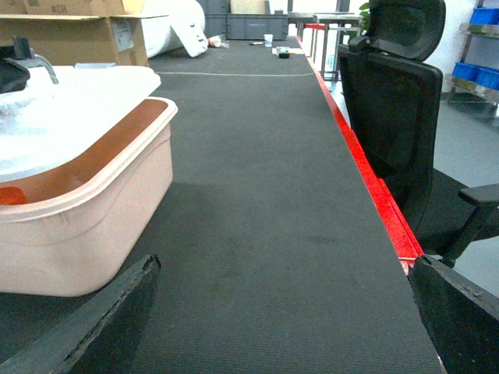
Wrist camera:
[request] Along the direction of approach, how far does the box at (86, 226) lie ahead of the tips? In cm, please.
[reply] 16.0 cm
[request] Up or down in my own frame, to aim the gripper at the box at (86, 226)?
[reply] Down
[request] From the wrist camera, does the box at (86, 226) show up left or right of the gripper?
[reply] Left
